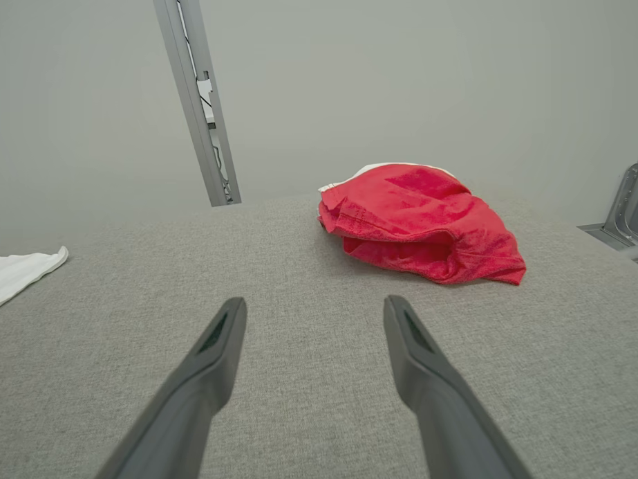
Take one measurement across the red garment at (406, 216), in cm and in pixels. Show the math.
Physical size ≈ 18.6 cm
Opposite edges: (321, 193), (516, 247)
Size in the image = √((516 − 321)² + (247 − 193)²) = 202 px
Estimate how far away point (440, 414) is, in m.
0.070
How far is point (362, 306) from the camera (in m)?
0.249
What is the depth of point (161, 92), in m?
0.628
